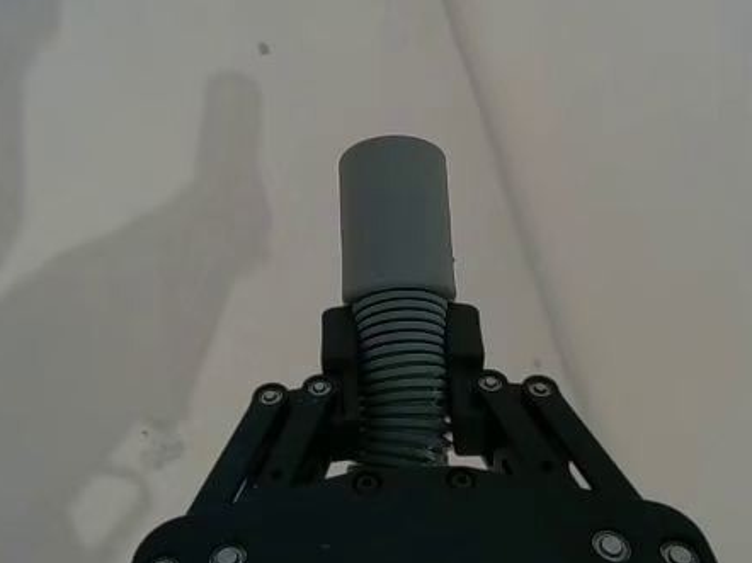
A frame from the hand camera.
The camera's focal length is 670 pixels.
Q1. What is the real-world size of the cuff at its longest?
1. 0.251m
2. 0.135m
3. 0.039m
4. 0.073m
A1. 3.

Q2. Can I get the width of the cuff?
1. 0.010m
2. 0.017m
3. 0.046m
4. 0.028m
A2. 4.

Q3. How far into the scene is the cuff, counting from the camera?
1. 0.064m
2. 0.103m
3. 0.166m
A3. 3.

